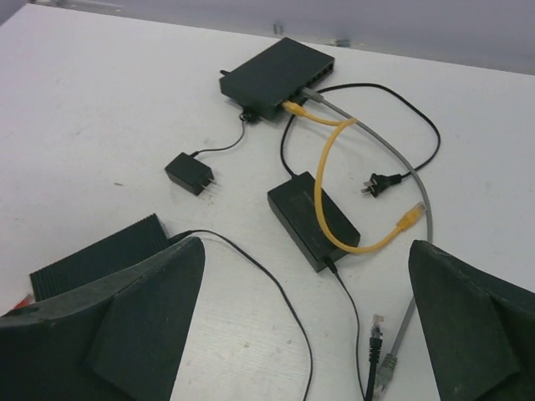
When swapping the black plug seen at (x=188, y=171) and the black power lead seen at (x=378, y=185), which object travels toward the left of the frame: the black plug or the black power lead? the black power lead
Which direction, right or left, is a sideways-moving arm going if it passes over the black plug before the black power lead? right
